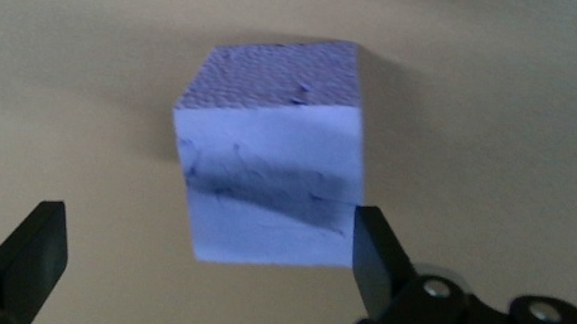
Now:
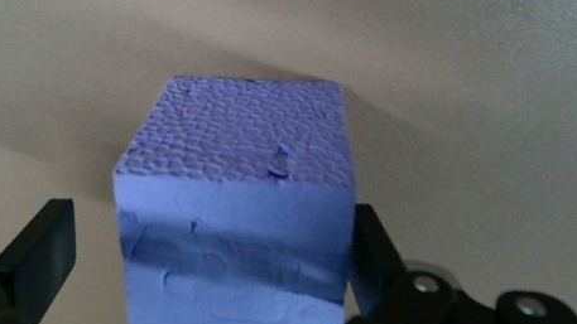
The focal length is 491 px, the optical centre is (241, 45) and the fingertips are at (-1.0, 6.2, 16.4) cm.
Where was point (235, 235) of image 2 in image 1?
[270, 153]
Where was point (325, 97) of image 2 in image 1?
[340, 52]
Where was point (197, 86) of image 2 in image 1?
[235, 51]
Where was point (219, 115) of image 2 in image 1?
[253, 69]
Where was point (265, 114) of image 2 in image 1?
[291, 66]
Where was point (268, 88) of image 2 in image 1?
[293, 49]
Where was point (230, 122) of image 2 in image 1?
[262, 73]
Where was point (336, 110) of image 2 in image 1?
[349, 59]
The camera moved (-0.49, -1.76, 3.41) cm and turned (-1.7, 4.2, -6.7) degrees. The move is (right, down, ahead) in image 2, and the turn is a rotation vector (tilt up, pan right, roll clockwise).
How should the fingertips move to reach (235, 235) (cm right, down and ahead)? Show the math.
Same point in image 1: (270, 153)
Lens distortion: small
Corrected for the turn = (270, 153) rotated by (1.7, -4.2, 6.7) degrees = (222, 138)
Shift in y = 138 - 235 = -97 px
Pixels from centre = 138 - 45 = 93 px
Depth = (focal length · move down - pixels from centre · move ahead) / shift = (491 · (-1.76) - 93 · 3.41) / (-97) = (-864.16 - 317.13) / (-97) = -1181.29 / (-97) = 12.2 cm
Right of the camera = (x - centre x) · depth / focal length = (235 - 241) · 12.2 / 491 = -0.1 cm
Down from the camera = (y - centre y) · depth / focal length = (235 - 45) · 12.2 / 491 = 4.7 cm
Offset = (right, down, depth) - fingertips = (-0.1, 4.7, 12.2) - (-1.0, 6.2, 16.4) = (0.9, -1.5, -4.2) cm
If I closed now, would that point be between the fingertips? no
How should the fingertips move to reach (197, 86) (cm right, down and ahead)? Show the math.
Same point in image 1: (235, 51)
Lens distortion: small
Corrected for the turn = (235, 51) rotated by (1.7, -4.2, 6.7) degrees = (199, 34)
Shift in y = 34 - 86 = -52 px
Pixels from centre = 34 - 45 = -11 px
Depth = (focal length · move down - pixels from centre · move ahead) / shift = (491 · (-1.76) - (-11) · 3.41) / (-52) = (-864.16 - (-37.51)) / (-52) = -826.65 / (-52) = 15.9 cm
Right of the camera = (x - centre x) · depth / focal length = (197 - 241) · 15.9 / 491 = -1.4 cm
Down from the camera = (y - centre y) · depth / focal length = (86 - 45) · 15.9 / 491 = 1.3 cm
Offset = (right, down, depth) - fingertips = (-1.4, 1.3, 15.9) - (-1.0, 6.2, 16.4) = (-0.4, -4.9, -0.5) cm
If I closed now, would that point be between the fingertips? no
